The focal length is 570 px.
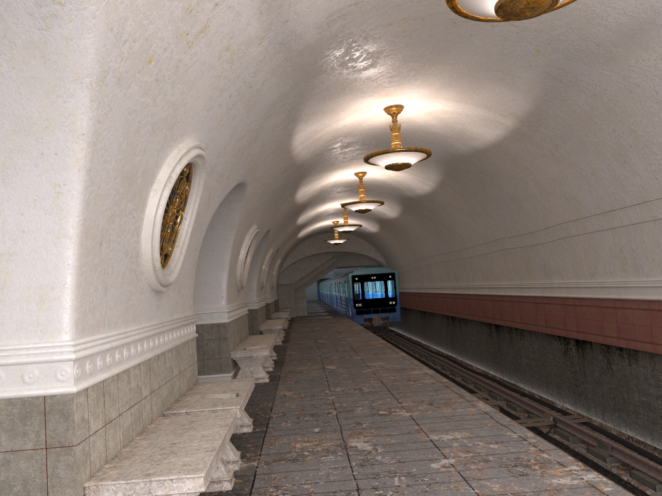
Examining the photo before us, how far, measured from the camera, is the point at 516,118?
313 inches

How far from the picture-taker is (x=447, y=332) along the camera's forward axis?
18094mm

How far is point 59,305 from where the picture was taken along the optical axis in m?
2.89

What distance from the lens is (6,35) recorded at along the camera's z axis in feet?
7.97

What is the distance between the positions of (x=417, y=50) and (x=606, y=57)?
1.95 meters

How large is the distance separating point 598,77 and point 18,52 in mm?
5646

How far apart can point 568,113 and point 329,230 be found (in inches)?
769

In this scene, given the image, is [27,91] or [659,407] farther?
[659,407]

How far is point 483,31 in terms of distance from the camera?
6.02 m

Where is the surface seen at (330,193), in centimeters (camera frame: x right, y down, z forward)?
(-1, -148, 1554)

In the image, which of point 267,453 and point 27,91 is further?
point 267,453

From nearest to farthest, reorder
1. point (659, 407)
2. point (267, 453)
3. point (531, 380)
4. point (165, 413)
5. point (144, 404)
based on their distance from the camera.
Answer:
point (144, 404) < point (165, 413) < point (267, 453) < point (659, 407) < point (531, 380)

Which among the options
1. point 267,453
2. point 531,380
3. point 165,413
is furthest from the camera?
point 531,380

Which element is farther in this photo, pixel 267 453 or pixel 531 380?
pixel 531 380

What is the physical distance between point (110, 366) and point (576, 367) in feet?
27.3

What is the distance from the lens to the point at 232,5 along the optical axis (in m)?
3.62

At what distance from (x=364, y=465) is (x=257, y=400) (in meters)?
3.26

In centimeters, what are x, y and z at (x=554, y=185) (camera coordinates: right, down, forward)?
(342, -96, 878)

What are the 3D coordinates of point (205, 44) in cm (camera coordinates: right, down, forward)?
(-80, -131, 368)

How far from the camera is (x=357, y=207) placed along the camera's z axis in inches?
515

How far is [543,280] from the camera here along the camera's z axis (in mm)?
10454

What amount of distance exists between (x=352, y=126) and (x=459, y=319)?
9163 millimetres

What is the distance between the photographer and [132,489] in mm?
2908
